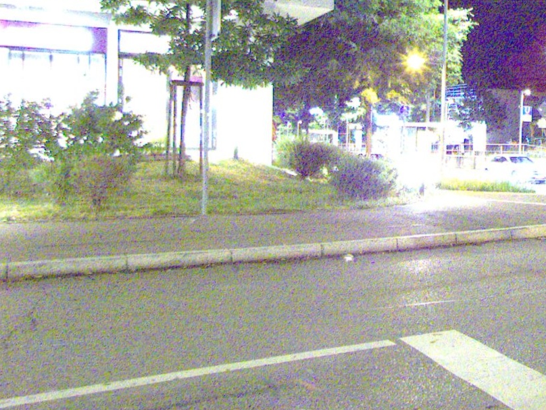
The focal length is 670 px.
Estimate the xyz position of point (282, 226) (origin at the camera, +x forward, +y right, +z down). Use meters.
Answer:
(8.96, 0.14, 0.27)

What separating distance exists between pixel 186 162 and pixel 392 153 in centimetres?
525

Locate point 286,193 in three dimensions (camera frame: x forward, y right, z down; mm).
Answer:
(12376, 280, -203)

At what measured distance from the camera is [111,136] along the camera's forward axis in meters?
11.9

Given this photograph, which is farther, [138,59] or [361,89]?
[361,89]

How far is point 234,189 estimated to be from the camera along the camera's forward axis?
12.9 metres

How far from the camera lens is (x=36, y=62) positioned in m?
20.6

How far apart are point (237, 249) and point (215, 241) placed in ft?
1.03

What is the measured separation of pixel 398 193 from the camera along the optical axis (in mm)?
12311

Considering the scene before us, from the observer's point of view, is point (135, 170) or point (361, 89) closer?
point (135, 170)

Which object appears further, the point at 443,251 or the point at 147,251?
the point at 443,251

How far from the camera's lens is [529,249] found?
8.14 m

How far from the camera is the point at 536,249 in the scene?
8.30 m

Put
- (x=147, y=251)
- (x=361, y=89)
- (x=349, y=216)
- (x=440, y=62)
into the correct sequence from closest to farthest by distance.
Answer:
(x=147, y=251)
(x=349, y=216)
(x=440, y=62)
(x=361, y=89)

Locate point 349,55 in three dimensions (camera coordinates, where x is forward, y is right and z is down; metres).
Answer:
(31.94, 3.70, -6.98)

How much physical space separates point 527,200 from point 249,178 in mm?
6049

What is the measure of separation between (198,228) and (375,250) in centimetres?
222

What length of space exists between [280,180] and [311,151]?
3228mm

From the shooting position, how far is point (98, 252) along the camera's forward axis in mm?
7290

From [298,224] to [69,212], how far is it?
9.91 feet

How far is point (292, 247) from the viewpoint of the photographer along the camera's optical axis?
26.3 ft

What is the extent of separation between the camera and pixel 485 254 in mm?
7821

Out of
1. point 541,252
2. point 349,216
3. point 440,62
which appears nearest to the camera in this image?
point 541,252
